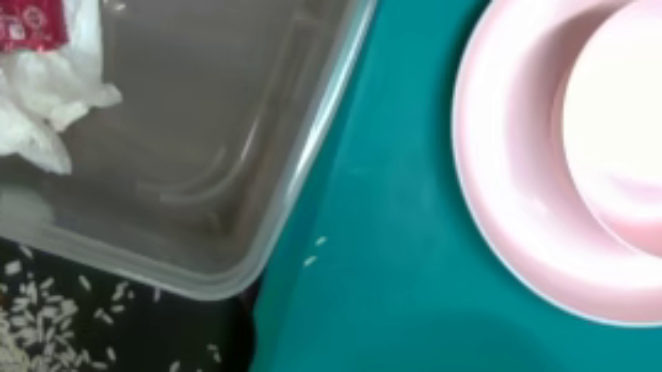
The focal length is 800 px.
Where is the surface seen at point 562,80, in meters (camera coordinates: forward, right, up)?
(0.370, 0.110, 0.050)

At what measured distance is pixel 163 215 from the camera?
367 millimetres

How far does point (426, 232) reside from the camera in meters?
0.378

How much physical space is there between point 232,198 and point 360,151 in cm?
6.2

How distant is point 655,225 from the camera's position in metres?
0.375

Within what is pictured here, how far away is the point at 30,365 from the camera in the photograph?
36.6 cm

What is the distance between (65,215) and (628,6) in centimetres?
26.7

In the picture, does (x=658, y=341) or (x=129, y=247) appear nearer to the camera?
(x=129, y=247)

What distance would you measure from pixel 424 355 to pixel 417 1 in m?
0.168

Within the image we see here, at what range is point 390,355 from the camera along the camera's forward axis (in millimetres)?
378

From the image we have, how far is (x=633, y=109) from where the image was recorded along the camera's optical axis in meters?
0.376

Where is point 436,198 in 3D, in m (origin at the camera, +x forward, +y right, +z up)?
(0.378, 0.051, -0.006)

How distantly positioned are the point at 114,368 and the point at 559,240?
0.693ft

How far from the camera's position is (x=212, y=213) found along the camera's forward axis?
370mm

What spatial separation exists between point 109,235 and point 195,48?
0.091 metres

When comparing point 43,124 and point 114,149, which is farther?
point 114,149

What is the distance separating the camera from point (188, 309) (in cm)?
37.0

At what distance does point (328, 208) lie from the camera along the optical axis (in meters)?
0.374

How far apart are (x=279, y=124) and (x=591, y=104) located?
149 millimetres

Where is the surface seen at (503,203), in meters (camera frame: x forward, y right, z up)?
(0.370, 0.081, -0.008)
